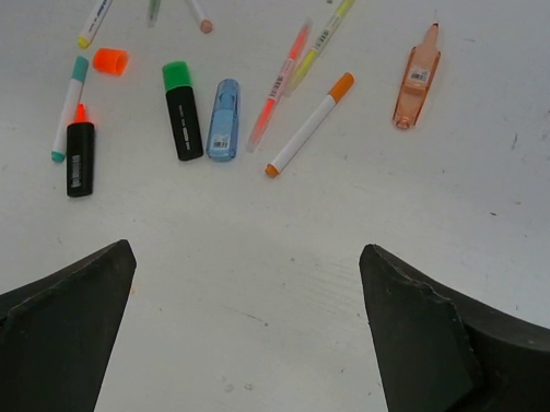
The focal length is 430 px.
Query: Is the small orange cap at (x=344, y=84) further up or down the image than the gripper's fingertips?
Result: up
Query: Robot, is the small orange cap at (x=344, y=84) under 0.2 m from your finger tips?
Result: no
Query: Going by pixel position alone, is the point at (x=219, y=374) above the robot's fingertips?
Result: no
